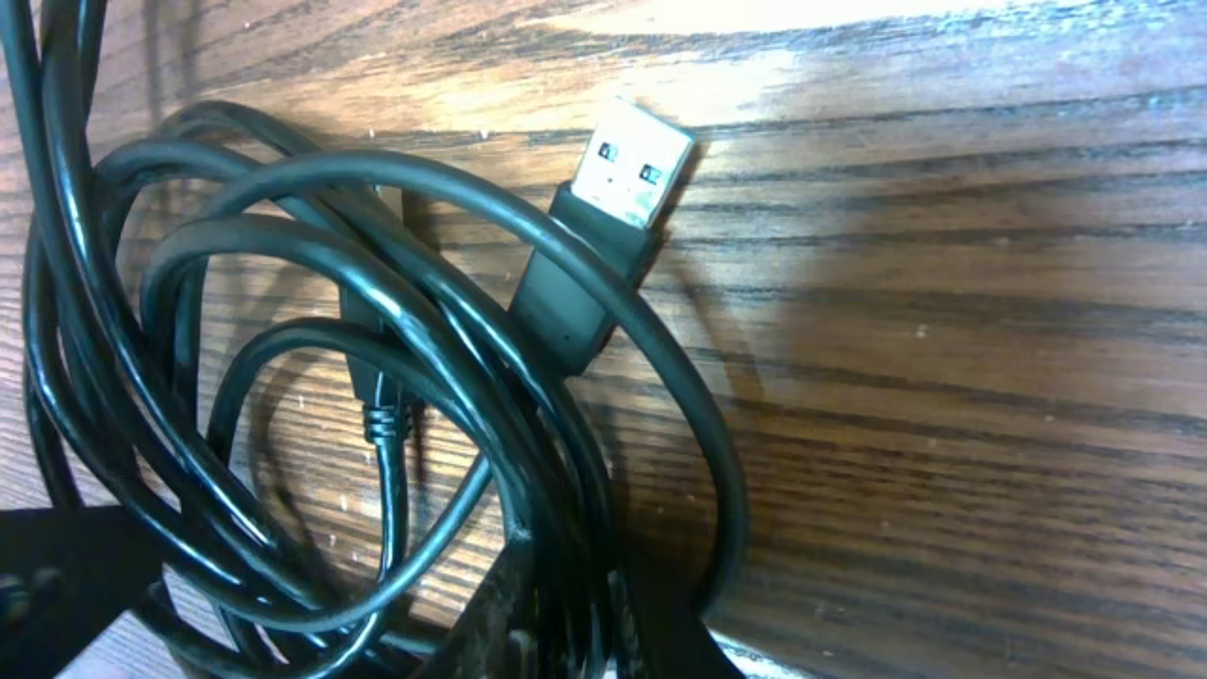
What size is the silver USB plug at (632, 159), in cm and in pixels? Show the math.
Real size ≈ 1.4 cm
Edges: (607, 211), (654, 117)
Size in pixels = √((654 − 607)² + (211 − 117)²) = 105 px
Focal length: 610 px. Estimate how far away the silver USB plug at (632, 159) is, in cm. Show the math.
Depth = focal length × real size ÷ size in pixels = 610 × 1.4 ÷ 105 = 8.1 cm
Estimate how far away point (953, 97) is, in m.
0.067
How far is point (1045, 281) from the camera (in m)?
0.066
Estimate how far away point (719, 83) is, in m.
0.078
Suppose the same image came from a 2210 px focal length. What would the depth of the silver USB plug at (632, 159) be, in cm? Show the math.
Depth = focal length × real size ÷ size in pixels = 2210 × 1.4 ÷ 105 = 29.5 cm
